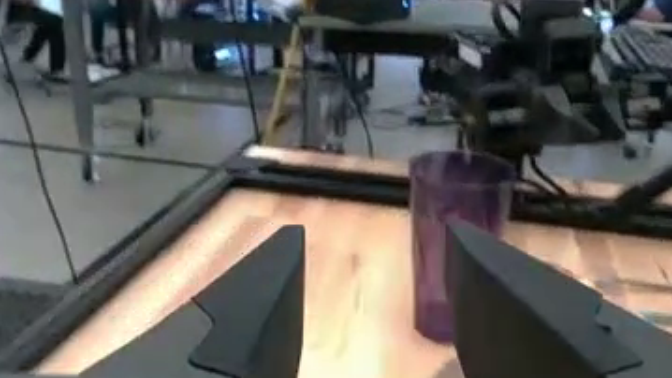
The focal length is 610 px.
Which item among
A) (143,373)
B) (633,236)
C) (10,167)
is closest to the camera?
(143,373)

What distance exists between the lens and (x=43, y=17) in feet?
14.453

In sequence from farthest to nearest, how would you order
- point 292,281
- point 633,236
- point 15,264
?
point 15,264, point 633,236, point 292,281

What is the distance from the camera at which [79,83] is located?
2.980 m

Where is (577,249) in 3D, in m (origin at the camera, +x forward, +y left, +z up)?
(0.727, -0.285, -0.071)

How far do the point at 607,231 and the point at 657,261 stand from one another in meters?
0.079

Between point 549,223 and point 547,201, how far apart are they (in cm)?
3.9

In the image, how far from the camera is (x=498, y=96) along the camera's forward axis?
1.978 ft

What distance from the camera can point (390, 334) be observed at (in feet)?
1.874

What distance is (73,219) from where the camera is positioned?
2.607m

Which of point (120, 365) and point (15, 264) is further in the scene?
point (15, 264)

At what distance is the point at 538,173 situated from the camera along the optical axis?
81.7 cm

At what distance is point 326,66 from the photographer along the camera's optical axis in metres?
1.208

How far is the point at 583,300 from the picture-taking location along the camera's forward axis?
0.076 metres

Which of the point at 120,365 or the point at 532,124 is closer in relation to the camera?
the point at 120,365

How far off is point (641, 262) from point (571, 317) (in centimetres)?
71.1

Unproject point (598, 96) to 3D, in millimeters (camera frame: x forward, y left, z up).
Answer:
(586, -254, 90)

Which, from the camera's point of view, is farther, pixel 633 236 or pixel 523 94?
pixel 633 236

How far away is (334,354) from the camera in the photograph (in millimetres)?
540

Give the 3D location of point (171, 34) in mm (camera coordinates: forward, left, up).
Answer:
(3346, 929, 872)

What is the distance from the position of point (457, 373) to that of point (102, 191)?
2670 millimetres

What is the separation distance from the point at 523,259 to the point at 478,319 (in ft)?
0.036

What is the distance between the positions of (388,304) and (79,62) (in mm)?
2774
